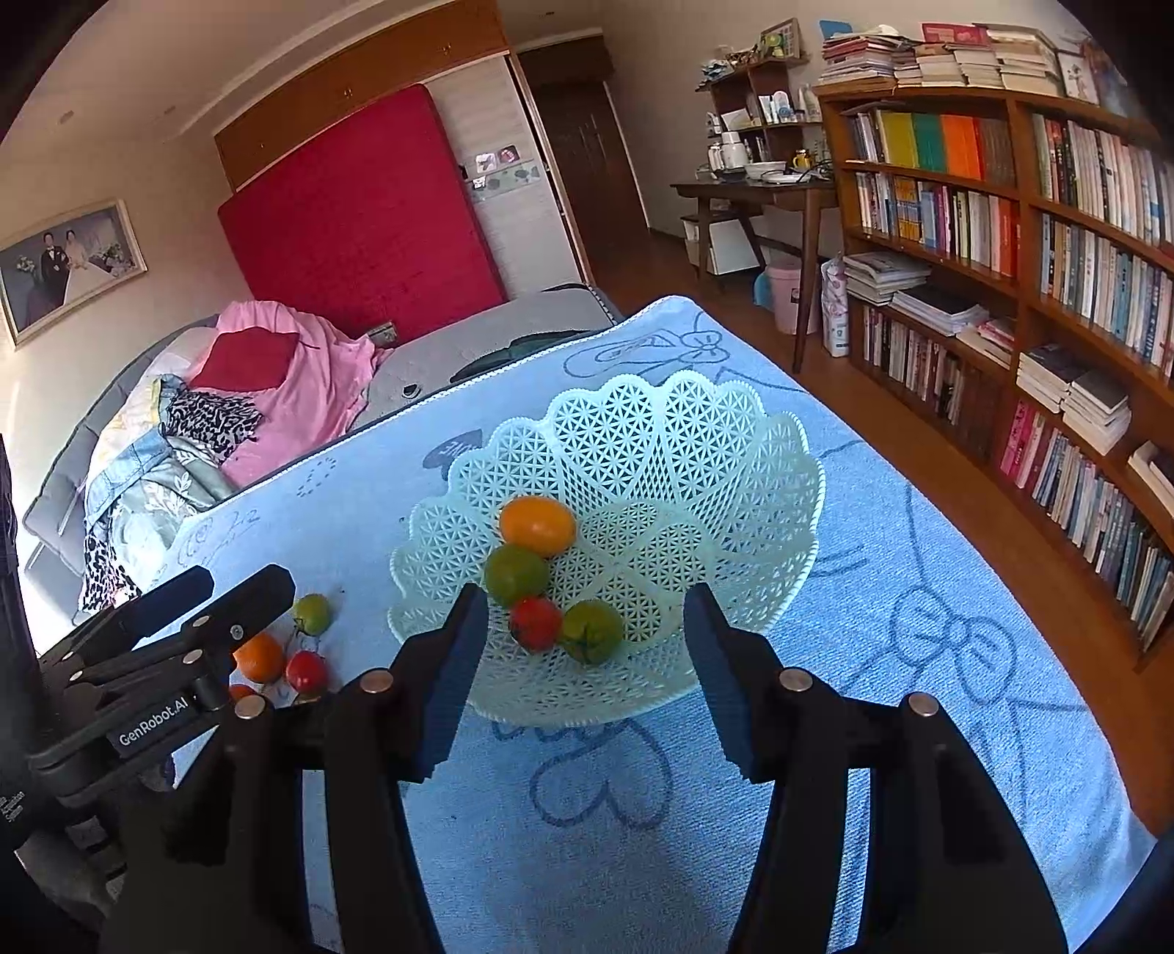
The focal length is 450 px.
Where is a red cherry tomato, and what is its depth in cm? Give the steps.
Position in the image: (536, 621)
Opposite edges: (535, 596), (535, 652)
Size in the image = 652 - 596 = 56 px
Actual size ~ 2.7 cm
Depth = focal length * actual size / size in the image = 450 * 2.7 / 56 = 21.7 cm
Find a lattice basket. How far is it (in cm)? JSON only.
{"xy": [682, 485], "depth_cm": 26.3}
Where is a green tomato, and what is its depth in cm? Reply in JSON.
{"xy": [593, 627], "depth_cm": 18.9}
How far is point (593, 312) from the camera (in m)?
1.646
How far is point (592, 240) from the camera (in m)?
4.722
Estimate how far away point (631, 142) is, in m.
3.882
